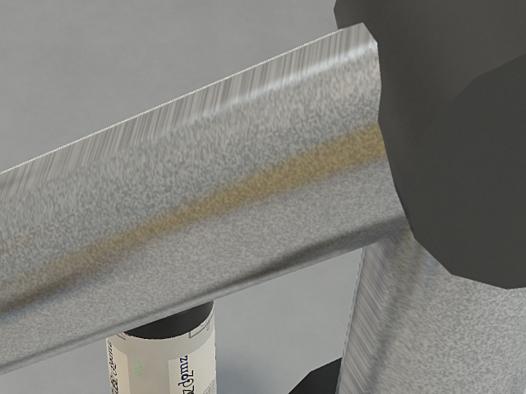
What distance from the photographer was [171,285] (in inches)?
22.95

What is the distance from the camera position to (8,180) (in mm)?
613

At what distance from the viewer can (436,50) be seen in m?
0.50

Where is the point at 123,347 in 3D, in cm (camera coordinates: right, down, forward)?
(-8.5, 9.2, 89.1)

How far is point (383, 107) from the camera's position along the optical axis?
1.723ft

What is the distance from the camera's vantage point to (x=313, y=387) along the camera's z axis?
2.326 ft

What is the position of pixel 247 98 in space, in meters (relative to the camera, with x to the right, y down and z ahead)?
(-0.006, -0.037, 0.558)

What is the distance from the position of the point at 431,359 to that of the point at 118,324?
0.13m

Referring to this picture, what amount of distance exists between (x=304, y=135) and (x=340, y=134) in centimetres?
1.4

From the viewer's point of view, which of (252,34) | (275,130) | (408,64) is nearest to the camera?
(408,64)

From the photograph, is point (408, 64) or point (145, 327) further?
point (145, 327)

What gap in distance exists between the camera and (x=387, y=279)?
1.907 feet

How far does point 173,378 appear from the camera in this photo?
2.956ft

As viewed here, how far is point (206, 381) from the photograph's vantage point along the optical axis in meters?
0.92

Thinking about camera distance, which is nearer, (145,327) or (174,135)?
(174,135)

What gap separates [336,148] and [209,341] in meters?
0.39

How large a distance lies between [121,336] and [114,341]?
0.038 ft

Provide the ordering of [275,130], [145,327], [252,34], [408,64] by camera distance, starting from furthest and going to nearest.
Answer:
[252,34] → [145,327] → [275,130] → [408,64]

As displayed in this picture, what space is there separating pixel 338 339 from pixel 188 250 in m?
0.47

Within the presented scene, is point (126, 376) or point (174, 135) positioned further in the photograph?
point (126, 376)

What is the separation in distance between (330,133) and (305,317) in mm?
513

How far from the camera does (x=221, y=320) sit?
40.79 inches

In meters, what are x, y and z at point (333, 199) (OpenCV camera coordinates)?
(0.026, 0.001, 0.545)
